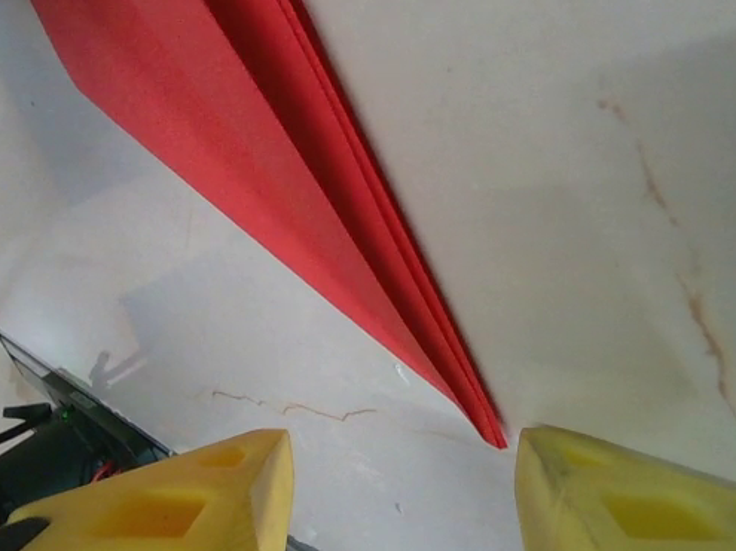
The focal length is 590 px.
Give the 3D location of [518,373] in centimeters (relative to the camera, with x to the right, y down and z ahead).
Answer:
(2.3, 1.5, 9.0)

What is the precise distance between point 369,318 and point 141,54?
0.234 ft

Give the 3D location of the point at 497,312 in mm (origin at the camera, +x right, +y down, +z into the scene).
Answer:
(19, 5, 86)

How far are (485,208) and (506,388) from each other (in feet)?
0.105

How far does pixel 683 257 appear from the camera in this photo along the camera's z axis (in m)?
0.061

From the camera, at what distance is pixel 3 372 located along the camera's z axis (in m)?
0.664

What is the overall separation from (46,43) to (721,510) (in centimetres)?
18.0

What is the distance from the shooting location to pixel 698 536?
66 millimetres

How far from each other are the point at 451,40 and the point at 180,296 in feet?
0.443

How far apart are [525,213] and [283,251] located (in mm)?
58

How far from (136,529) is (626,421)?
6.6 cm

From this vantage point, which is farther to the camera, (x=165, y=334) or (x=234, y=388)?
(x=165, y=334)

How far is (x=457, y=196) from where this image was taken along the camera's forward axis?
0.080 metres

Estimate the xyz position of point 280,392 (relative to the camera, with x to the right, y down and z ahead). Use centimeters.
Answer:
(-2.4, 3.2, 16.2)

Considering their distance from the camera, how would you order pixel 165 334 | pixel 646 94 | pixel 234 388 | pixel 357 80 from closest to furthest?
pixel 646 94 < pixel 357 80 < pixel 234 388 < pixel 165 334

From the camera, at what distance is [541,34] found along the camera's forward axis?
0.060 meters

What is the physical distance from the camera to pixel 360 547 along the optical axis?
0.180m

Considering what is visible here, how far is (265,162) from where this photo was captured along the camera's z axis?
106mm

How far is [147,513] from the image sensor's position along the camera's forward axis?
7.5cm

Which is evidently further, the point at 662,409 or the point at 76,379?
the point at 76,379

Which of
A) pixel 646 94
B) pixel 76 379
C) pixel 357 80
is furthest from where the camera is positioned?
pixel 76 379

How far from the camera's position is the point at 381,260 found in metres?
0.095

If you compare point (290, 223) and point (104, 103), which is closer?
point (290, 223)
